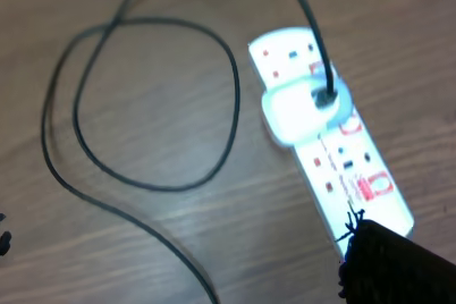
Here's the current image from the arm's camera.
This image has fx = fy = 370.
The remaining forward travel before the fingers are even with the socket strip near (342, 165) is 18.9 centimetres.
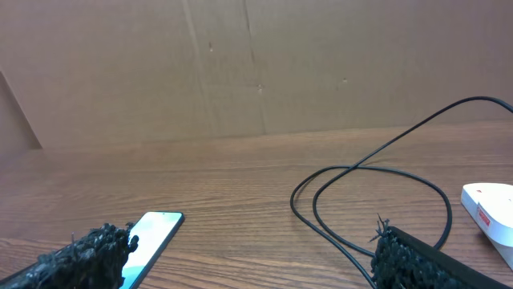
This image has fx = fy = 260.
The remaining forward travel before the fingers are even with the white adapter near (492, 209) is 13.8 centimetres.
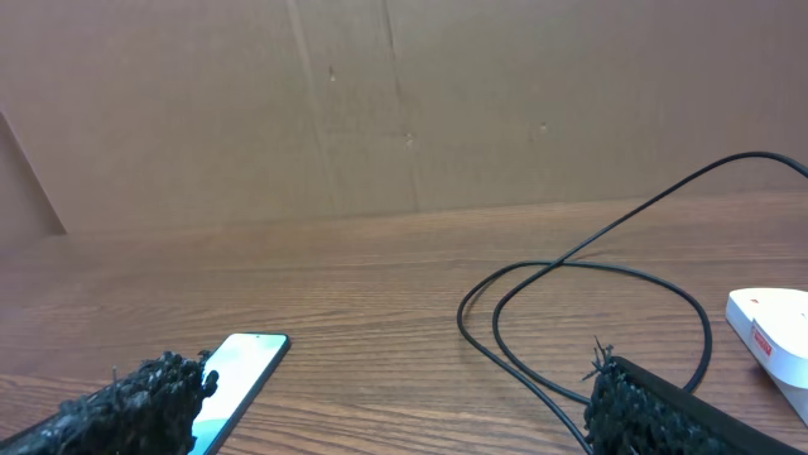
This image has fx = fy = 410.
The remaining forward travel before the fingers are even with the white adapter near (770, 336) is 13.4 centimetres.
